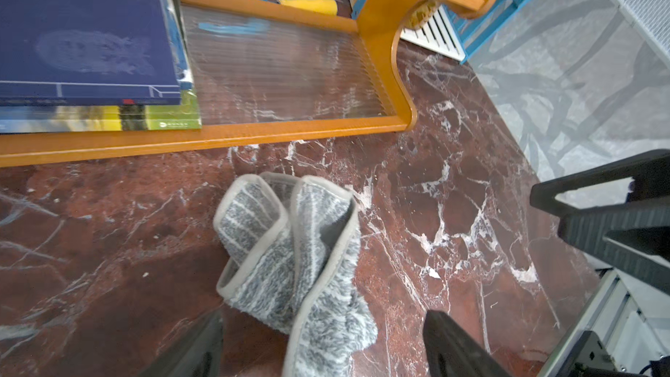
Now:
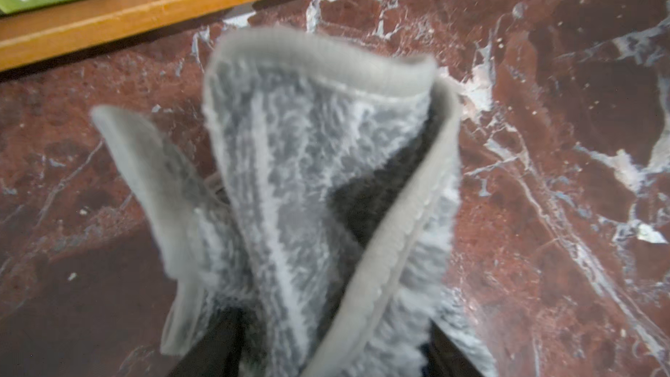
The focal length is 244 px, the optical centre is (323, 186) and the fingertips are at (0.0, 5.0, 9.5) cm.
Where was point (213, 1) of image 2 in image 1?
[251, 141]
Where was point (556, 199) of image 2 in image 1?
[397, 253]
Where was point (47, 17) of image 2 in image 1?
[169, 135]
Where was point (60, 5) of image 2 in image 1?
[177, 130]
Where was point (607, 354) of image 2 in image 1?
[416, 328]
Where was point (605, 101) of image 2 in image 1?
[418, 210]
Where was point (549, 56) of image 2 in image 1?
[396, 186]
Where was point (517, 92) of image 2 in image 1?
[382, 201]
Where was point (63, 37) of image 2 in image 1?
[176, 146]
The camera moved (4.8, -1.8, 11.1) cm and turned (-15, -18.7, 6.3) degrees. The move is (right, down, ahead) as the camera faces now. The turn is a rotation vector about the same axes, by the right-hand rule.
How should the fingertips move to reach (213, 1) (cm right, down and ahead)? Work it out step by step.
In image 1: (251, 141)
Lens distortion: small
With the camera's turn undone = (251, 141) rotated by (15, 18.7, -6.3) degrees = (322, 78)
Shift in x = 322 − 213 = 109 px
Pixels from centre = 322 − 323 = -1 px
Depth = (focal length × move right − pixels from centre × move ahead) / shift = (244 × 4.8 − (-1) × 11.1) / 109 = (1171.2 − (-11.1)) / 109 = 1182.3 / 109 = 10.8 cm
Right of the camera ≈ -4.9 cm
Down from the camera ≈ -7.7 cm
From the fingertips = (right, down, depth) − fingertips = (-4.9, -7.7, 10.8) − (0.0, 5.0, 9.5) = (-4.9, -12.7, 1.3) cm
Between the fingers? no
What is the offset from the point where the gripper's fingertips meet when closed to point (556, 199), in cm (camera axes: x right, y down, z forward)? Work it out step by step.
In image 1: (397, 253)
Lens distortion: small
With the camera's turn undone = (397, 253) rotated by (15, 18.7, -6.3) degrees = (498, 178)
Shift in x = 498 − 556 = -58 px
Pixels from centre = 498 − 323 = 175 px
Depth = (focal length × move right − pixels from centre × move ahead) / shift = (244 × 4.8 − 175 × 11.1) / (-58) = (1171.2 − 1942.5) / (-58) = -771.3 / (-58) = 13.3 cm
Right of the camera = (x − centre x) × depth / focal length = (556 − 323) × 13.3 / 244 = 12.7 cm
Down from the camera = (y − centre y) × depth / focal length = (199 − 186) × 13.3 / 244 = 0.7 cm
From the fingertips = (right, down, depth) − fingertips = (12.7, 0.7, 13.3) − (0.0, 5.0, 9.5) = (12.7, -4.3, 3.8) cm
Between the fingers? no
